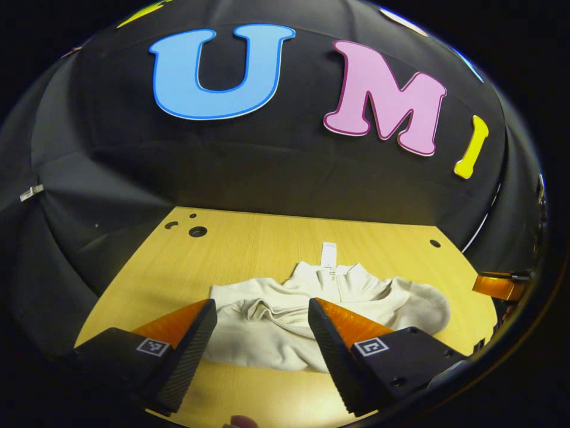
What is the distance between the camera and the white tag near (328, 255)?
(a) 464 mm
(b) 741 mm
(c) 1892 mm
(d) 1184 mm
a

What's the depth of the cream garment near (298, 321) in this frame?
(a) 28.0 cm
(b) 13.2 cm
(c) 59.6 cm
a

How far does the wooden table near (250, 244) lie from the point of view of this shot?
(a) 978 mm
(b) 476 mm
b

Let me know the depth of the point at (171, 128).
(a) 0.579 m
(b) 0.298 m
b

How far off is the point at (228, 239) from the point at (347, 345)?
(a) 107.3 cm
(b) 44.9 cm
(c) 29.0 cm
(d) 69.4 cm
b

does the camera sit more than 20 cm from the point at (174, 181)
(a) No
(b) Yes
b

